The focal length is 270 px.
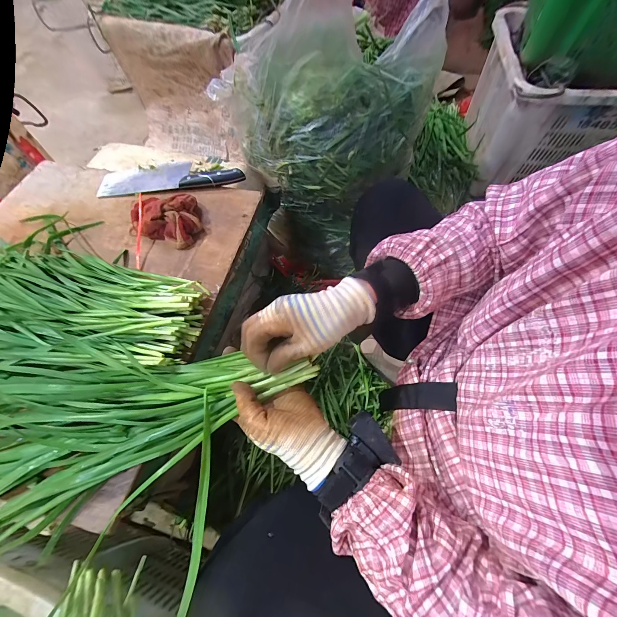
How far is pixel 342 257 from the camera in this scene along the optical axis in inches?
32.22

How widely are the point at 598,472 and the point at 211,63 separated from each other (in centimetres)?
134.2

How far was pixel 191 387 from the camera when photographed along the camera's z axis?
0.318 m

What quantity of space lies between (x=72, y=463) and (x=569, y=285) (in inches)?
20.24

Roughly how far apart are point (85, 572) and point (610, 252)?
53.7 centimetres

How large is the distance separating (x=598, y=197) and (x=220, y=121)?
1.257 meters

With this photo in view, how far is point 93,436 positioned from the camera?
0.311m

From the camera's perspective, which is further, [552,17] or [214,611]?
[552,17]

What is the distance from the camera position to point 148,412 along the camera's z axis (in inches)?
12.29

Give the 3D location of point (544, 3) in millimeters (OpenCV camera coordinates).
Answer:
(526, -677, 609)

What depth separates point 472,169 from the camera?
2.982 ft

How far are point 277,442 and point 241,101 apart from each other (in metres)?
0.705

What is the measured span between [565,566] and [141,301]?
45.9 centimetres

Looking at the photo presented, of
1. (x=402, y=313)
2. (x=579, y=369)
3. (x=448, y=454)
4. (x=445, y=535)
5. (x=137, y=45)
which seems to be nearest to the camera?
(x=579, y=369)

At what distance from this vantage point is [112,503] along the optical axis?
0.986 ft

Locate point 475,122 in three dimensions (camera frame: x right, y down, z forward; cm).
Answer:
(57.5, -63.9, 94.2)

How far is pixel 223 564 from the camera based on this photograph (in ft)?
0.918

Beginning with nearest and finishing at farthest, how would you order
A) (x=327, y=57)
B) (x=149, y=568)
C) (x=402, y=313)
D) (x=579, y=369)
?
(x=579, y=369), (x=402, y=313), (x=149, y=568), (x=327, y=57)

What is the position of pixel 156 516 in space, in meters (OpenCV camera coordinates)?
(-0.349, 0.476, 0.626)

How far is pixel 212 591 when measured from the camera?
0.882 feet

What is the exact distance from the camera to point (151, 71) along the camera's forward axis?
1.080 meters

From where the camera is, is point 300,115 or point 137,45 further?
point 137,45

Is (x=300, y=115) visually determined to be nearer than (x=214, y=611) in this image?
No
